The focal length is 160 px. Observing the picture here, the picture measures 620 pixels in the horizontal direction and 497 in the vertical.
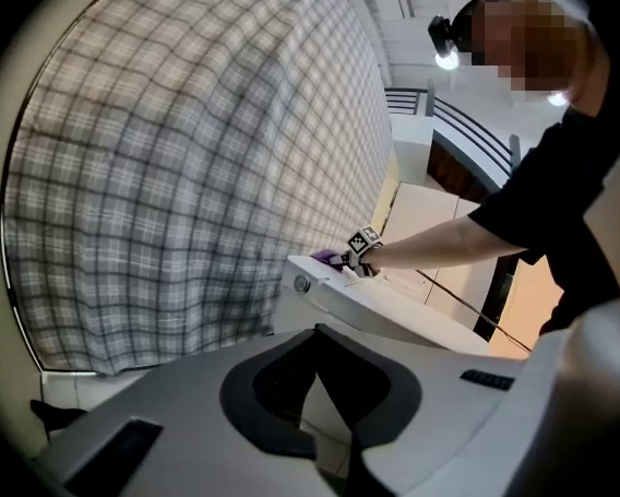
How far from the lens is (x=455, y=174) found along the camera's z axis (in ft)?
7.153

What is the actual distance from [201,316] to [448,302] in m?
2.441

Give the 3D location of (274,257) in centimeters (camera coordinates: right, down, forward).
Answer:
(-13.4, 3.3, 61.6)

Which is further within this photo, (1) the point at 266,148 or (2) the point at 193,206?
(1) the point at 266,148

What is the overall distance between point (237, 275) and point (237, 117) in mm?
455

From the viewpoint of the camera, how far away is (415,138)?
204.2 centimetres

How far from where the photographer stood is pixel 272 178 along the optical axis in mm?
490

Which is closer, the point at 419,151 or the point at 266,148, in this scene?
the point at 266,148

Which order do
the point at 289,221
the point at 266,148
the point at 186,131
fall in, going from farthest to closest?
the point at 289,221 → the point at 266,148 → the point at 186,131

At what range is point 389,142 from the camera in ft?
4.360

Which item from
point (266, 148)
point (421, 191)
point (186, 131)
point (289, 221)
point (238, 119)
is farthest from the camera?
point (421, 191)

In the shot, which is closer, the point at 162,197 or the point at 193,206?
the point at 162,197

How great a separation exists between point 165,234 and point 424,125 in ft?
11.102

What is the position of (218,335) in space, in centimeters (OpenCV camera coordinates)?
(-33.0, 31.6, 51.3)

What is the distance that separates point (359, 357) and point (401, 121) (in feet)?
11.156

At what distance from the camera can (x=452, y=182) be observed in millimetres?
2445

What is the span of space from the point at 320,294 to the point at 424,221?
2243mm

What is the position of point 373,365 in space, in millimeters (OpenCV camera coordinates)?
(28, 51, 60)

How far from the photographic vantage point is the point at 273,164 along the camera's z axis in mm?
471

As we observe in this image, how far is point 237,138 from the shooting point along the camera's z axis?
0.358m

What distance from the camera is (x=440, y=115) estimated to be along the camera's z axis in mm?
1891

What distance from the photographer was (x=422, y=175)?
8.720 feet

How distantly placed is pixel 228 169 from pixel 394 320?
20.79 inches
